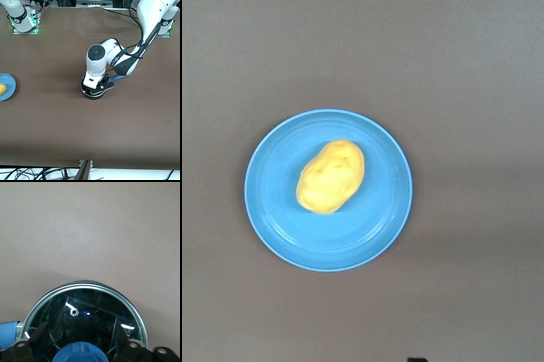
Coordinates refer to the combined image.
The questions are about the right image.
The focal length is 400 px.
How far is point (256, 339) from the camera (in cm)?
56.7
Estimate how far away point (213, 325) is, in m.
0.560
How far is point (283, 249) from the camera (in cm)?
51.0
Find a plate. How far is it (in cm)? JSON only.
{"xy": [384, 224], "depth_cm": 50.1}
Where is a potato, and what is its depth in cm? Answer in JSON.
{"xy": [331, 177], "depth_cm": 44.1}
